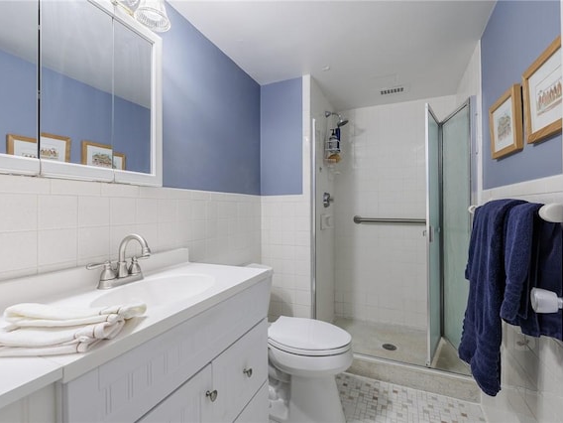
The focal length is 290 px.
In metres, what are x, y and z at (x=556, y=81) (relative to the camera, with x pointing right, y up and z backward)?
(0.82, 0.39, -0.88)

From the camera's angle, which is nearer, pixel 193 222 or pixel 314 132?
pixel 193 222

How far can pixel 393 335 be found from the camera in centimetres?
247

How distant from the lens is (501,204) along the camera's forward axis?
101cm

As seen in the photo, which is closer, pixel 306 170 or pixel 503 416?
pixel 503 416

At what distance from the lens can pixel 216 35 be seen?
5.56 feet

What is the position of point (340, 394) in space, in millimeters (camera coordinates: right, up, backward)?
(354, -1094, -1760)

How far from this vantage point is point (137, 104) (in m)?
1.25

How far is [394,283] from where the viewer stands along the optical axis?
266 cm

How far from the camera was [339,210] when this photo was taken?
2.86 metres

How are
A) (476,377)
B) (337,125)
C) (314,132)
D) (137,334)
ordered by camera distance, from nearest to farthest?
(137,334), (476,377), (314,132), (337,125)

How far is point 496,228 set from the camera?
0.96m

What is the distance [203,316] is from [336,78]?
1976 mm

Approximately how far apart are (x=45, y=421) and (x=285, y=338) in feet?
3.70

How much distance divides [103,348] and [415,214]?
2.52 meters

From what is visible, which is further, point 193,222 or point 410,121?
point 410,121

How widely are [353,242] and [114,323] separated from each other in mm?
2423

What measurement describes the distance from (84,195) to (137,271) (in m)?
0.33

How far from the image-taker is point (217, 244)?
5.71 feet

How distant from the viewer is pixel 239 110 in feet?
6.66

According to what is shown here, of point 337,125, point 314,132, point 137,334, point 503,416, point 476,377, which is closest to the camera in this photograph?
point 137,334

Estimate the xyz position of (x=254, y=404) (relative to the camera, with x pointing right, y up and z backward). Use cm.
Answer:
(-11, -76, -116)

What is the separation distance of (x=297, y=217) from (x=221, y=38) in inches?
48.7
